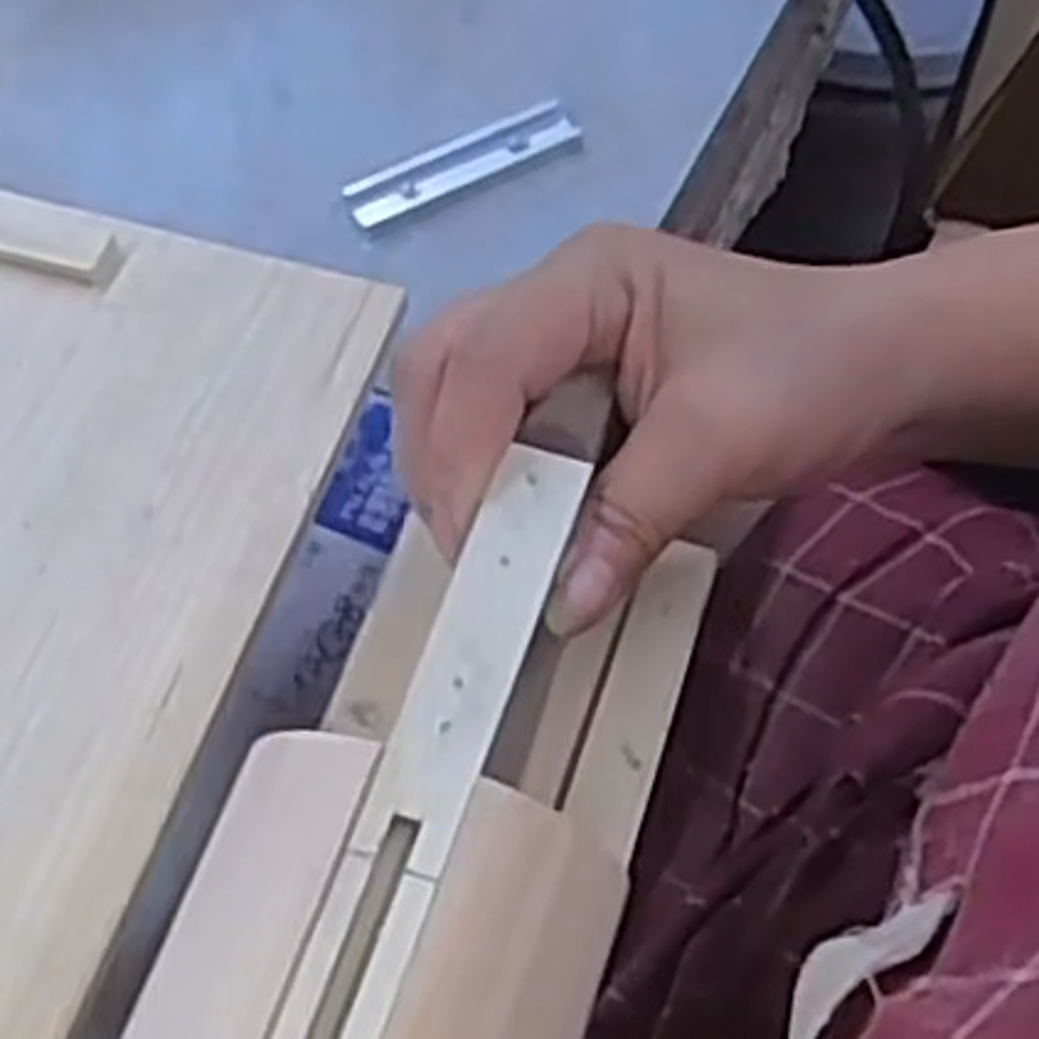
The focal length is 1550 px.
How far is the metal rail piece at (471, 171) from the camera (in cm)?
50.7
